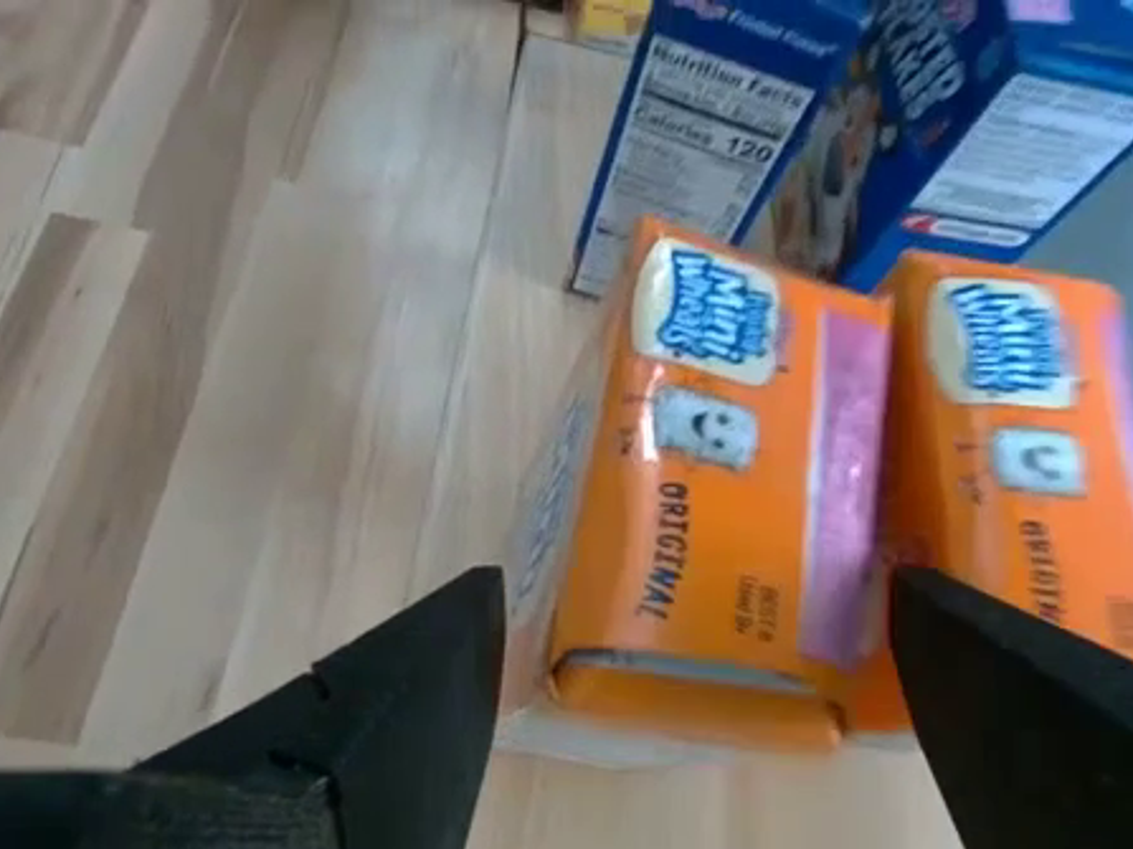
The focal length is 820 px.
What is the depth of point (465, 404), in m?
0.238
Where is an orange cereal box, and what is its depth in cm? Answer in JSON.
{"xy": [1022, 480], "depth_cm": 11.7}
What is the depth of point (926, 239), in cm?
21.4
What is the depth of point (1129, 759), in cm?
6.2
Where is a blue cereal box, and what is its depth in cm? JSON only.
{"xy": [741, 62], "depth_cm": 16.9}
